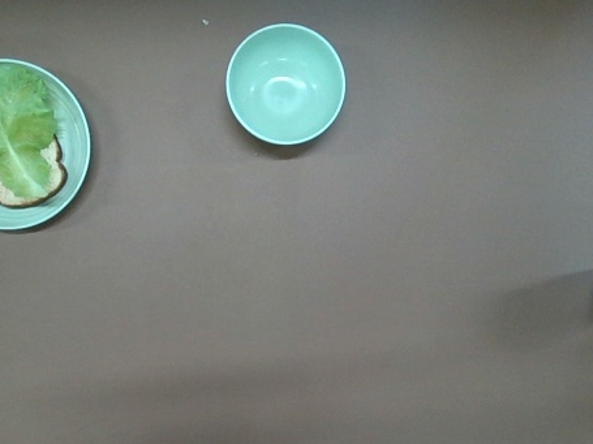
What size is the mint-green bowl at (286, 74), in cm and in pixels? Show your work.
Actual size ≈ 13.2 cm
Opposite edges: (285, 24), (285, 143)
Size in pixels = 143 − 24 = 119 px
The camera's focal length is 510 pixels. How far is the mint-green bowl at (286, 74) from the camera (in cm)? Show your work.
Distance = focal length × actual size / size in pixels = 510 × 13.2 / 119 = 56.6 cm
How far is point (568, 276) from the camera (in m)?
0.641
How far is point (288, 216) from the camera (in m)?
0.628
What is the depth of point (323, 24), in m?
0.615
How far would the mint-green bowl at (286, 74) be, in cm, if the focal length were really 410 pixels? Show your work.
Distance = focal length × actual size / size in pixels = 410 × 13.2 / 119 = 45.5 cm
